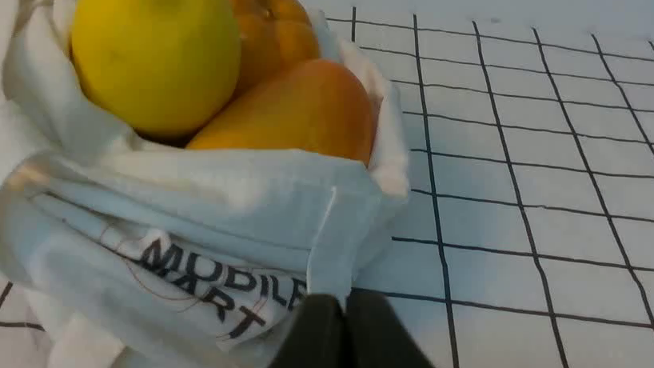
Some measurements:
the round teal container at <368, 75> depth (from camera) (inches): no round teal container in view
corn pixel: not found
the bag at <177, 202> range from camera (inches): 10.5
